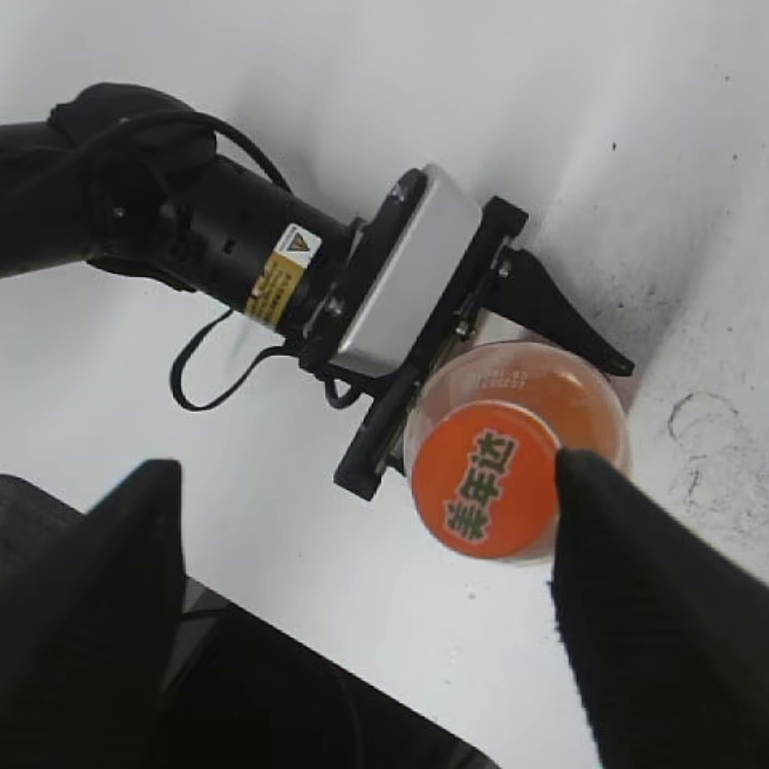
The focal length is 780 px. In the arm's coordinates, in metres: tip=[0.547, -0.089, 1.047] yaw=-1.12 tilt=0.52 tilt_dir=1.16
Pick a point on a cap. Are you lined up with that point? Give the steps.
Cap: at (486, 495)
Where the gripper would land: (425, 478)
Gap right in the image ≈ 0.012 m
Gap up in the image ≈ -0.001 m
Image right, in the arm's axes = (cos(yaw), sin(yaw)) = (cos(-1.12), sin(-1.12)) = (0.436, -0.900)
Image up, in the arm's axes = (-sin(yaw), cos(yaw)) = (0.900, 0.436)
Move = gap right · image right + gap up · image up = 0.012 · (0.436, -0.900) + (-0.001) · (0.900, 0.436) = (0.004, -0.011) m
New position = tip + move = (0.547, -0.089) + (0.004, -0.011) = (0.551, -0.100) m
Distance to move = √(0.004² + (-0.011)²) = 0.012 m
Lined up (within 0.02 m)? 0.012 < 0.02, so yes
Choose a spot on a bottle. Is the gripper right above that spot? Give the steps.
Bottle: at (489, 425)
Where the gripper would land: (425, 478)
Gap right in the image ≈ 0.012 m
Gap up in the image ≈ 0.011 m
Image right, in the arm's axes = (cos(yaw), sin(yaw)) = (cos(-1.12), sin(-1.12)) = (0.436, -0.900)
Image up, in the arm's axes = (-sin(yaw), cos(yaw)) = (0.900, 0.436)
Move = gap right · image right + gap up · image up = 0.012 · (0.436, -0.900) + 0.011 · (0.900, 0.436) = (0.015, -0.006) m
New position = tip + move = (0.547, -0.089) + (0.015, -0.006) = (0.562, -0.095) m
Distance to move = √(0.015² + (-0.006)²) = 0.016 m
Lined up (within 0.02 m)? 0.016 < 0.02, so yes
